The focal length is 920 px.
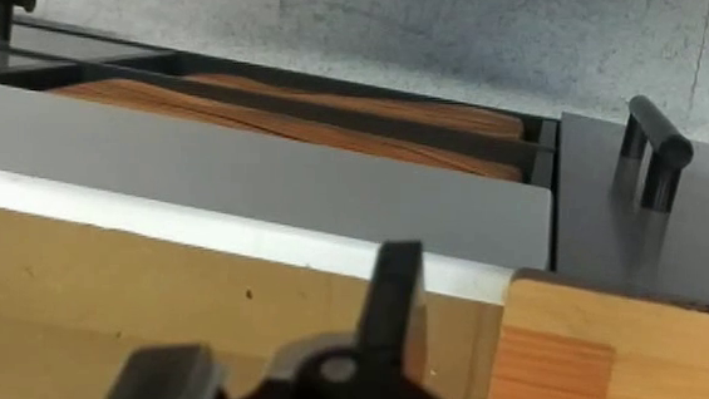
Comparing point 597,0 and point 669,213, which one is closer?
point 669,213

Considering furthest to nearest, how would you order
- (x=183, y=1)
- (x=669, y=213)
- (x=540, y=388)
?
(x=183, y=1) > (x=669, y=213) > (x=540, y=388)

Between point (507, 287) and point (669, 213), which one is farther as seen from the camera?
point (669, 213)

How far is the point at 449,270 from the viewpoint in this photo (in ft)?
0.978

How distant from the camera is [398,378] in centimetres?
11.1

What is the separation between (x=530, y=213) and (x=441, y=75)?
20.31 inches

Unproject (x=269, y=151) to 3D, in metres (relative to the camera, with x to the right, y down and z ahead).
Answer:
(-0.036, -0.022, 0.423)

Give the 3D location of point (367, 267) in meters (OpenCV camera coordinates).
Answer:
(0.005, 0.022, 0.306)

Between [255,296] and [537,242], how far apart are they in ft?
0.437

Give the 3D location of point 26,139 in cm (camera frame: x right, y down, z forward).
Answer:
(-12.2, -2.3, 38.0)

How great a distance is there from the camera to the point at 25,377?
439mm

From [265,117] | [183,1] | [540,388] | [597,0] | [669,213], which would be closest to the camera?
[540,388]

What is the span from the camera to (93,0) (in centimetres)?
94.2

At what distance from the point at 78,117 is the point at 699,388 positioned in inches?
11.48

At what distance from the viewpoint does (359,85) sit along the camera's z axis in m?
0.816

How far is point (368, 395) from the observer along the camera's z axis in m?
0.107

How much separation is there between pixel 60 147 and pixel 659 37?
592mm

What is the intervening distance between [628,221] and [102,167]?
8.19 inches

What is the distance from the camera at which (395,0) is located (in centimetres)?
86.5

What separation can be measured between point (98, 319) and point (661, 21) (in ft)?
1.908

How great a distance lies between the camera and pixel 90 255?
1.362 ft

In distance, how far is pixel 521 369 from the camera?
0.933 feet
